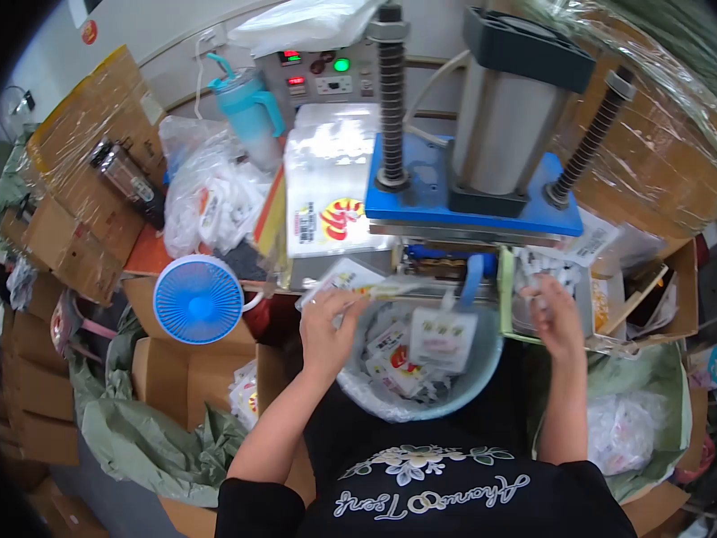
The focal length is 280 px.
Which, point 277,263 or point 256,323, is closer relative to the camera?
point 277,263

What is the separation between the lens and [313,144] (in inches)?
19.74

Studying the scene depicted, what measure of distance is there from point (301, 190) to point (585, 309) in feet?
1.863

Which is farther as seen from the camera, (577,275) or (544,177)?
(577,275)

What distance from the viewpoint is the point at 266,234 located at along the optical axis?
0.457m

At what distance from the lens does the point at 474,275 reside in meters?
0.403

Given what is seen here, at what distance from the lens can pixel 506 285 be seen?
1.303 feet

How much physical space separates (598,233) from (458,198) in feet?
0.995

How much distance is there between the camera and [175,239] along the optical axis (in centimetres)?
52.3

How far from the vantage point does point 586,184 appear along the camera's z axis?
26.9cm

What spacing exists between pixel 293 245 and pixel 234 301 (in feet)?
0.484

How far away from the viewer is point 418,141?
285 millimetres

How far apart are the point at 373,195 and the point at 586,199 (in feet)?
1.038

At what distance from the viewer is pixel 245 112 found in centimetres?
49.1

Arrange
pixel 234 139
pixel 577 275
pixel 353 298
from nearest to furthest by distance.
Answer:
pixel 353 298 < pixel 577 275 < pixel 234 139

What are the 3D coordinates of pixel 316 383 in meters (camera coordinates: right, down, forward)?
(-0.055, 0.140, 0.318)

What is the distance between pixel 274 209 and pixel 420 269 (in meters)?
0.280

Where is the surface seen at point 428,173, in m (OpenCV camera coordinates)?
(0.071, -0.099, 0.264)

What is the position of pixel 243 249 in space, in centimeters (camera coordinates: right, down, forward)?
(-23.5, -4.0, 52.6)

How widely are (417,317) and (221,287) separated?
34.5cm

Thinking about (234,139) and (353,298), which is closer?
(353,298)

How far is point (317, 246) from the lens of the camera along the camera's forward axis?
479 mm

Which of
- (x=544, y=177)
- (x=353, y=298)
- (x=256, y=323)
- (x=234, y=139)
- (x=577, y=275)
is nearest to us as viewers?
(x=544, y=177)
